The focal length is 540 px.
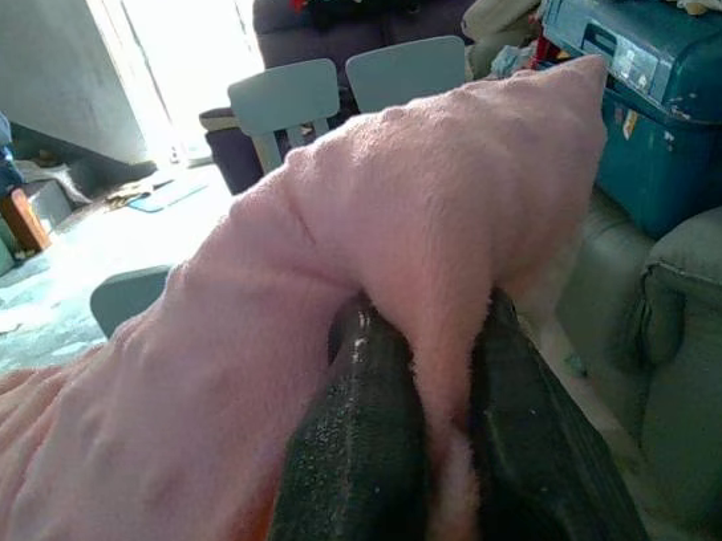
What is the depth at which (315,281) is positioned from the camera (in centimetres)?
10.1

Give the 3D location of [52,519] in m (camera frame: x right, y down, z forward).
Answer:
(-0.057, 0.046, 0.102)

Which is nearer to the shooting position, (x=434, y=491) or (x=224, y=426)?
(x=434, y=491)

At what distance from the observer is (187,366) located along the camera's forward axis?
0.101m

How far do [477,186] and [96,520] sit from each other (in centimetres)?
8.6

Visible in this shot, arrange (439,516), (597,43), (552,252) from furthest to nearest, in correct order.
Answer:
1. (597,43)
2. (552,252)
3. (439,516)

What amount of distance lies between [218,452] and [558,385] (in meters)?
0.056

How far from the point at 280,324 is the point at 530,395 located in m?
0.051

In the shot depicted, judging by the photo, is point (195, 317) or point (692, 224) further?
point (692, 224)

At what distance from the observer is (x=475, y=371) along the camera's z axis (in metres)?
0.067

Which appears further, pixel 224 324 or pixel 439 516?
pixel 224 324

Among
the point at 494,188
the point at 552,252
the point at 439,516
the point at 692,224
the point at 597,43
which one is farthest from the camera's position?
the point at 597,43

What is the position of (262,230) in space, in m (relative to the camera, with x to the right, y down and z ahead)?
(-0.020, -0.008, 0.109)

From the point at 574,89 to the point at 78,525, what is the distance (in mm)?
143

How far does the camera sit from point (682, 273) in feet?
1.974

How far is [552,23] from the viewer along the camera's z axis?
1.020 m

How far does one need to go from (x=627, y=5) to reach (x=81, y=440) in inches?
37.37

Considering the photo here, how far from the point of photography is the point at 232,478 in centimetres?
8.6

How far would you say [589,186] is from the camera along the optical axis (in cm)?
12.3

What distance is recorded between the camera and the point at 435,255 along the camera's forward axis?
0.076 m

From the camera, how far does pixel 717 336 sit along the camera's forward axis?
602 mm

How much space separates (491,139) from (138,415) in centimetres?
8.3

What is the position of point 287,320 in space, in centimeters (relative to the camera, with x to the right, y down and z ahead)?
(-1.3, 0.9, 10.0)
